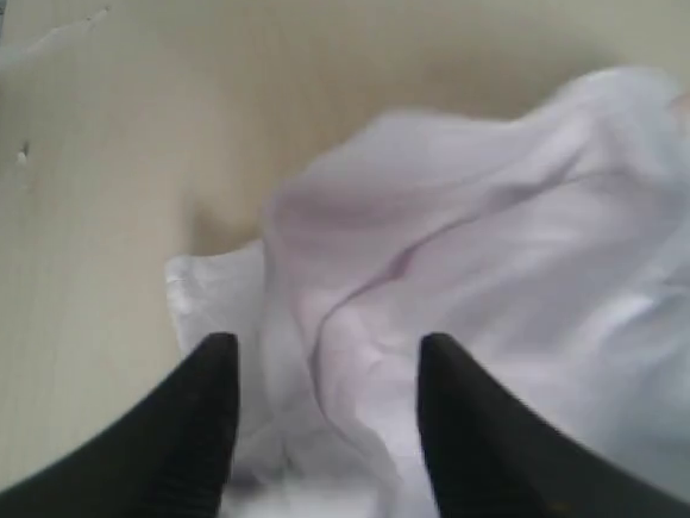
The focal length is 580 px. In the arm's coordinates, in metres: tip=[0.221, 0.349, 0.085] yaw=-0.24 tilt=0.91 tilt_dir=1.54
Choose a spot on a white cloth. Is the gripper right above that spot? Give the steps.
White cloth: at (535, 238)
Going straight down, the gripper lands at: (388, 444)
Gap right in the picture ≈ 0.061 m
Gap up in the picture ≈ 0.076 m
Picture right, in the arm's axes = (cos(yaw), sin(yaw)) = (cos(-0.24), sin(-0.24)) = (0.971, -0.238)
Picture up, in the arm's axes = (-sin(yaw), cos(yaw)) = (0.238, 0.971)
Move = gap right * picture right + gap up * picture up = 0.061 * (0.971, -0.238) + 0.076 * (0.238, 0.971) = (0.077, 0.059) m
New position = tip + move = (0.221, 0.349) + (0.077, 0.059) = (0.298, 0.408) m
Distance to move = sqrt(0.077^2 + 0.059^2) = 0.097 m
Lined up (within 0.02 m)? 0.097 >= 0.02, so no
